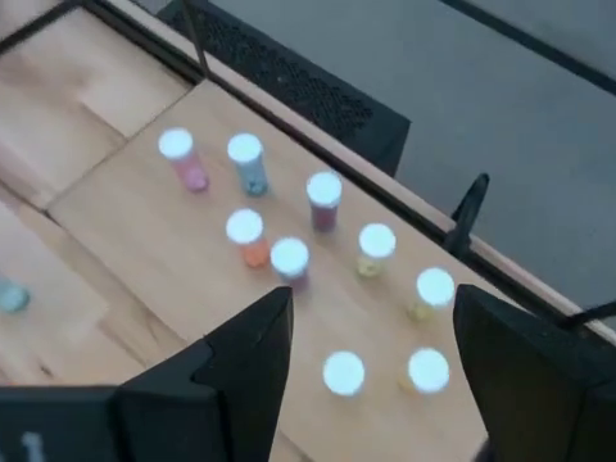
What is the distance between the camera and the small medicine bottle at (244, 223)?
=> 30.0 centimetres, roughly.
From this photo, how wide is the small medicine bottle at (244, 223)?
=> 2.3 centimetres wide.
